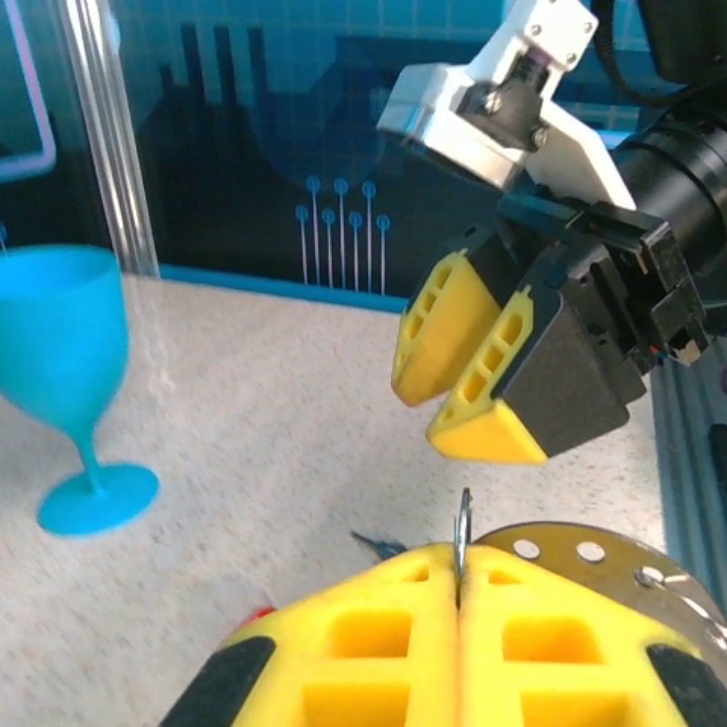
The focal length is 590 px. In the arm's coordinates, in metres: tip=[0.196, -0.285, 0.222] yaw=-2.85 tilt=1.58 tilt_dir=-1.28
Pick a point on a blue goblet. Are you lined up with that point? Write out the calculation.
Blue goblet: pixel (46, 303)
Going straight down, the gripper lands: below the image
Offset right in the image ≈ -0.214 m
Offset up in the image ≈ 0.212 m
Image right, in the arm's axes = (cos(yaw), sin(yaw)) = (cos(-2.85), sin(-2.85)) = (-0.958, -0.287)
Image up, in the arm's axes = (-sin(yaw), cos(yaw)) = (0.287, -0.958)
Move = offset right × image right + offset up × image up = -0.214 × (-0.958, -0.287) + 0.212 × (0.287, -0.958) = (0.266, -0.142) m
New position = tip + move = (0.196, -0.285) + (0.266, -0.142) = (0.462, -0.427) m
Length of the move = √(0.266² + (-0.142)²) = 0.302 m
Lined up (within 0.02 m)? 0.302 ≥ 0.02, so no
